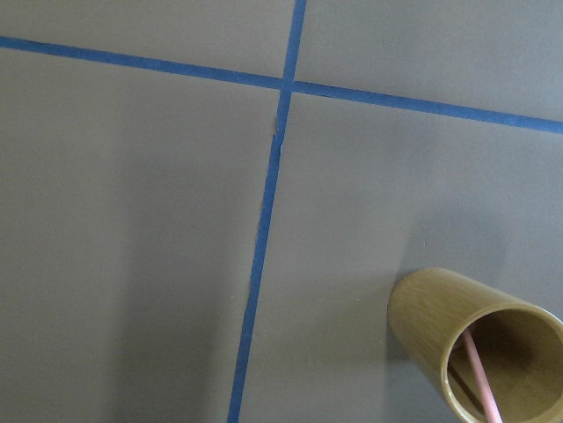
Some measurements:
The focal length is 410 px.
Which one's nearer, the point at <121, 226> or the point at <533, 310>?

The point at <533, 310>

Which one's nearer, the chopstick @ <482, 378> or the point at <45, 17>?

The chopstick @ <482, 378>

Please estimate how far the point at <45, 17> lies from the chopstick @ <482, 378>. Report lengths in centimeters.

About 45.6 cm

